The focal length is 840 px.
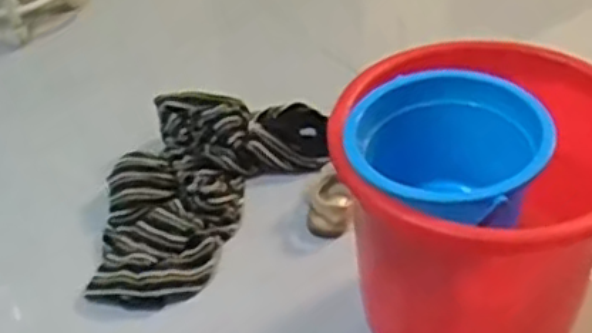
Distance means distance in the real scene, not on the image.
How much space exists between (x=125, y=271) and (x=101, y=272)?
0.106 ft

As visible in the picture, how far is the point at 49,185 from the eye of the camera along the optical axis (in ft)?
6.462

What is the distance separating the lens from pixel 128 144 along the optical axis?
2128mm

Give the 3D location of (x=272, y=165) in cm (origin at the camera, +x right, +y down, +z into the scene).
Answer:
(-3.5, -0.1, 125.9)

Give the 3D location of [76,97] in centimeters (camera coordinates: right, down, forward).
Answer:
(-53.3, -16.7, 204.5)

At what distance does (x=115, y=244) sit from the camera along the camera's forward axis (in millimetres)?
1159

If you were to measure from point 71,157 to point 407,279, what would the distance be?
4.242 ft

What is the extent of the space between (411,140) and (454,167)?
2.21 inches

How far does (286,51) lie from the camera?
2355 mm

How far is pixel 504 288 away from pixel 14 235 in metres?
1.354

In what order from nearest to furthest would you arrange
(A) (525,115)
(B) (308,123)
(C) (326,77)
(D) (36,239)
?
(A) (525,115)
(B) (308,123)
(D) (36,239)
(C) (326,77)

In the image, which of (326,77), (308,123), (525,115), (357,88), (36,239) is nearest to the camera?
(525,115)

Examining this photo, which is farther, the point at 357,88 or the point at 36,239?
the point at 36,239

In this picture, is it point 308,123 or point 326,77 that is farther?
point 326,77

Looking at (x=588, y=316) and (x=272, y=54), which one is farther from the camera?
(x=272, y=54)

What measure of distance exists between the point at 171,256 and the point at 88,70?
41.96 inches

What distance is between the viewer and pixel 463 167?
3.006 ft

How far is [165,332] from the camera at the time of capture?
1.064 metres

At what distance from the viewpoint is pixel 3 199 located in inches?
76.44

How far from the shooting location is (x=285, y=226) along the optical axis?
3.936 feet

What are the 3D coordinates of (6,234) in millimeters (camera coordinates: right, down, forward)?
(-663, 155, 1925)

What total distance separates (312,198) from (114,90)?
42.01 inches

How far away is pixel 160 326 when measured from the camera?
1.075 meters
